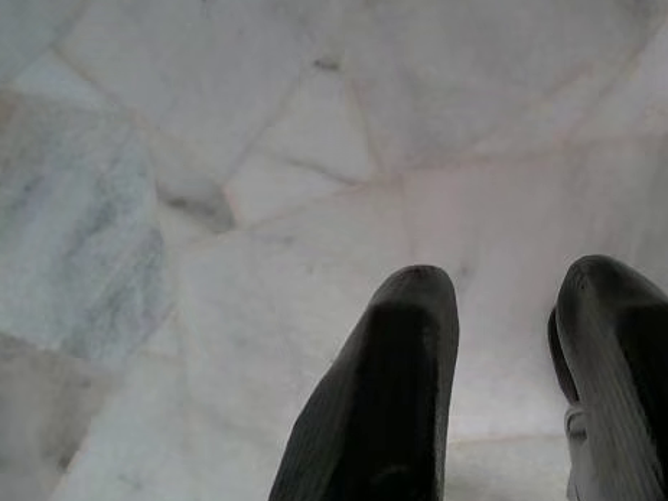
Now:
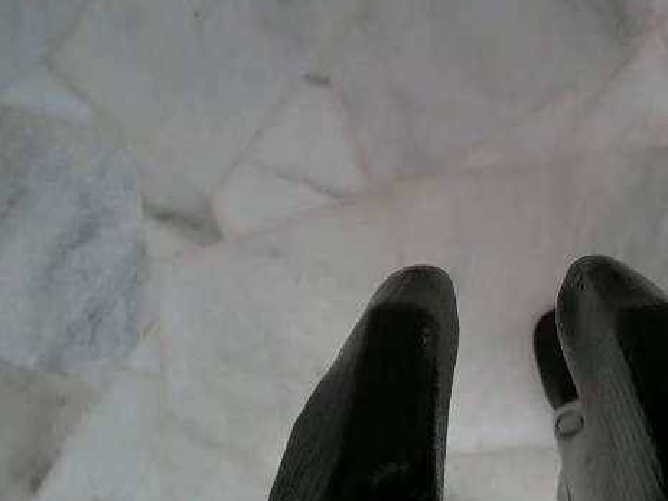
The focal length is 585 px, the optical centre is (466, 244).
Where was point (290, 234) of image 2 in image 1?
[302, 222]
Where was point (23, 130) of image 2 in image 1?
[37, 117]
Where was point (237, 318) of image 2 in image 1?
[251, 305]
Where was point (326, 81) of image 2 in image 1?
[336, 67]
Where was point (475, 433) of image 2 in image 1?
[487, 421]
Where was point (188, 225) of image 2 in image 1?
[201, 213]
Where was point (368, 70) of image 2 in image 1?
[378, 54]
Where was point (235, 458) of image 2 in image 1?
[253, 441]
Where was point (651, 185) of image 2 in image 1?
[667, 173]
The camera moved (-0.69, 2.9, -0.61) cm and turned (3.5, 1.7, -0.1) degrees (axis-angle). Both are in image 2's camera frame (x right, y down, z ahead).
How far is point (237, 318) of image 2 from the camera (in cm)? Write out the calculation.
In image 1: (251, 305)
Lens distortion: small
With the camera's turn undone = (251, 305) rotated by (-3.5, -1.7, 0.1) degrees = (229, 342)
Parallax in y = 342 - 318 = 24 px
Pixels from centre = 342 - 244 = 98 px
Depth = (focal length * move down - pixels from centre * move ahead) / parallax = (585 * 2.9 - 98 * (-0.61)) / 24 = (1696.5 - (-59.78)) / 24 = 1756.28 / 24 = 73.2 cm
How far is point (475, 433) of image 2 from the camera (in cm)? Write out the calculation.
In image 1: (487, 421)
Lens distortion: small
With the camera's turn undone = (487, 421) rotated by (-3.5, -1.7, 0.1) degrees = (470, 461)
Parallax in y = 461 - 433 = 28 px
Pixels from centre = 461 - 244 = 217 px
Depth = (focal length * move down - pixels from centre * move ahead) / parallax = (585 * 2.9 - 217 * (-0.61)) / 28 = (1696.5 - (-132.37)) / 28 = 1828.87 / 28 = 65.3 cm
